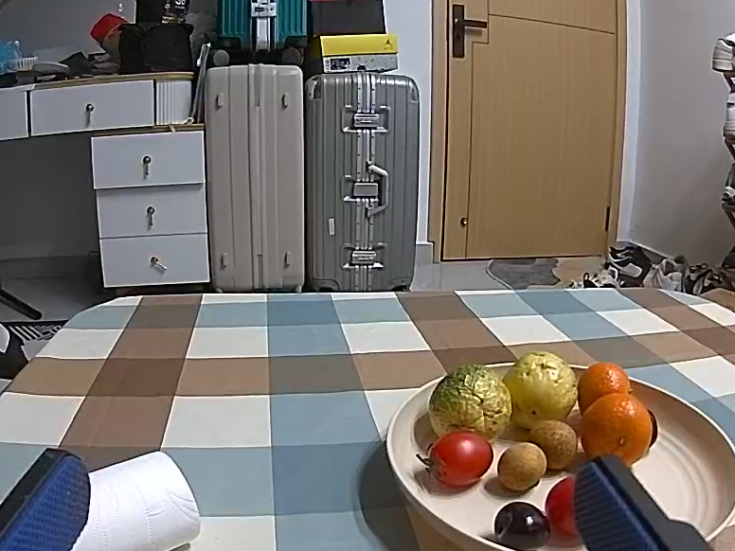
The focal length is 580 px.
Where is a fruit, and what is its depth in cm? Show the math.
Location: (469, 398)
Edges: (430, 396), (509, 404)
Size in pixels = √((509 - 430)² + (404 - 396)²) = 79 px
Physical size ≈ 4.4 cm
Distance = focal length · physical size / size in pixels = 580 · 4.4 / 79 = 32.3 cm
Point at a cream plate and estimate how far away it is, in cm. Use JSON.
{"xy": [695, 478], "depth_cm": 26.2}
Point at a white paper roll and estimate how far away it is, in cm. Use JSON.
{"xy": [143, 512], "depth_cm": 21.5}
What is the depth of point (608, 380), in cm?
31.4
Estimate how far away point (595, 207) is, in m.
2.43
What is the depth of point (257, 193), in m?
1.70
